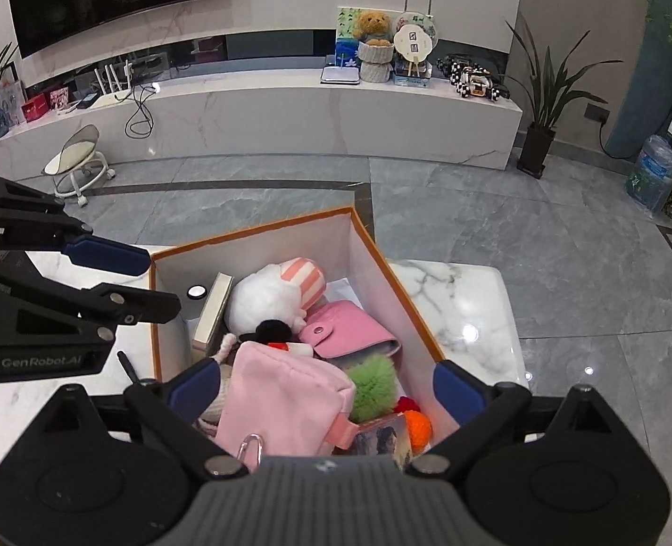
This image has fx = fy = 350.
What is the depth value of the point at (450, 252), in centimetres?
around 104.6 cm
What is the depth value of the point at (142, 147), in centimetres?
around 135.2 cm
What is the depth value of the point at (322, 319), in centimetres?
around 36.2 cm
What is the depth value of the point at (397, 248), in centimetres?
around 105.3 cm
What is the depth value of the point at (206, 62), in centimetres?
around 135.2 cm
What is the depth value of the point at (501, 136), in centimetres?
around 127.7 cm
